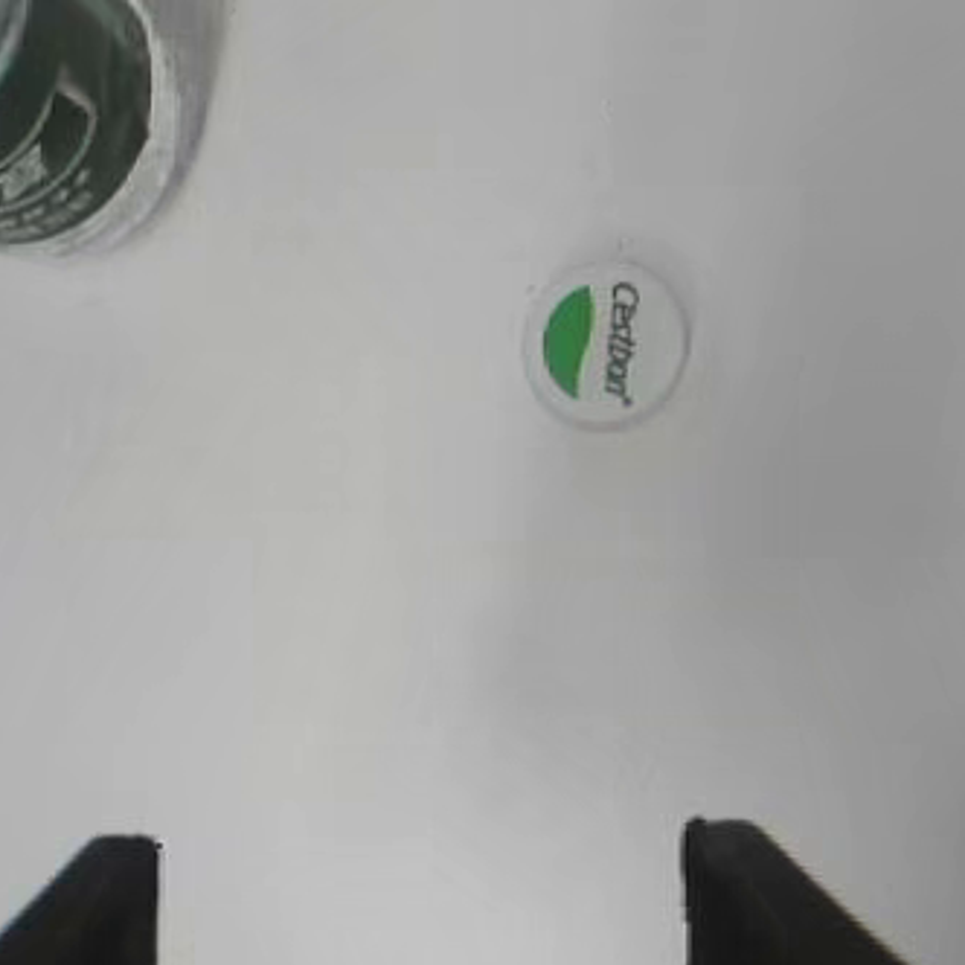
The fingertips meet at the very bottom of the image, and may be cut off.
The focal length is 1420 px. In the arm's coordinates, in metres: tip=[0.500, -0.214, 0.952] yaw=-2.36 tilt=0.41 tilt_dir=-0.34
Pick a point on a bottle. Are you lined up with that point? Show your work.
Bottle: at (24, 123)
Where the gripper would land: (559, 716)
Error right in the image: about -0.081 m
Error up in the image: about 0.103 m
Image right, in the arm's axes = (cos(yaw), sin(yaw)) = (cos(-2.36), sin(-2.36)) = (-0.710, -0.704)
Image up, in the arm's axes = (-sin(yaw), cos(yaw)) = (0.704, -0.710)
Move = error right * image right + error up * image up = -0.081 * (-0.710, -0.704) + 0.103 * (0.704, -0.710) = (0.130, -0.016) m
New position = tip + move = (0.500, -0.214) + (0.130, -0.016) = (0.630, -0.230) m
Distance to move = sqrt(0.130^2 + (-0.016)^2) = 0.131 m
Lined up (within 0.02 m)? 0.131 >= 0.02, so no
